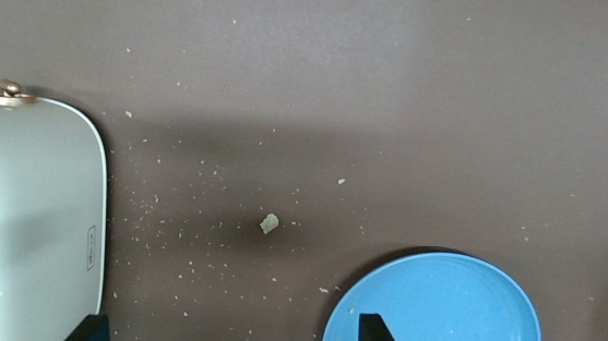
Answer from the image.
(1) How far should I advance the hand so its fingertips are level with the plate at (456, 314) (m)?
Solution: 0.225 metres.
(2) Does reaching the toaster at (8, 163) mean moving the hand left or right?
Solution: Left.
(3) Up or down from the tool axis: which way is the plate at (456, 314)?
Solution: Down.
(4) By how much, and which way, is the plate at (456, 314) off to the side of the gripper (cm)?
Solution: 19.3 centimetres to the right.
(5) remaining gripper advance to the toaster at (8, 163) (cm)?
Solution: 8.6 centimetres.
